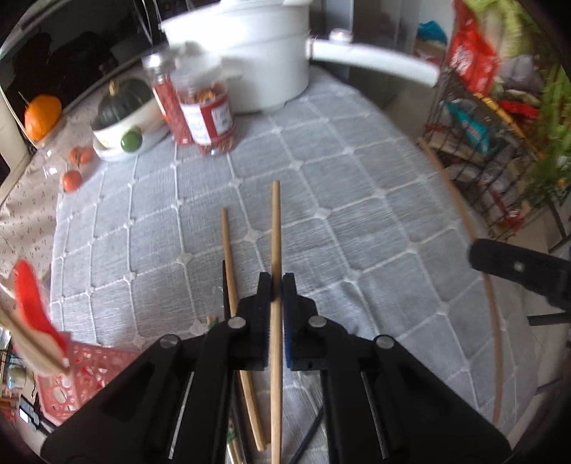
Q: Less than 30 cm from the camera: is that where the spot at column 328, row 279 is?
A: yes
Q: Give me the depth of the spot at column 384, row 150. Report lengths in cm. Use a full sentence.
A: The range from the camera to the spot at column 384, row 150 is 25.0 cm.
Q: Calculate the distance from the spot at column 139, row 261 to the spot at column 319, row 240. Report lengths in cm. Use a full sentence.
A: A string stretched from the spot at column 139, row 261 to the spot at column 319, row 240 would measure 19.1 cm.
Q: distance from camera to the spot at column 198, row 285? Report lengths in cm. Use a full sentence.
A: The z-distance from the camera to the spot at column 198, row 285 is 19.0 cm.
Q: How far is the spot at column 139, row 261 from where the picture was taken? Report lengths in cm. Use a full sentence.
A: The camera sees the spot at column 139, row 261 at a depth of 20.3 cm.
Q: Can you tell me whether the spot at column 331, row 344 or the spot at column 325, row 225 is closer to the camera? Use a full sentence.
A: Of the spot at column 331, row 344 and the spot at column 325, row 225, the shallower in depth is the spot at column 331, row 344.
Q: How far is the spot at column 319, row 240 from where the picture was taken? Report lengths in cm. Use a full sentence.
A: The camera is separated from the spot at column 319, row 240 by 20.3 cm.
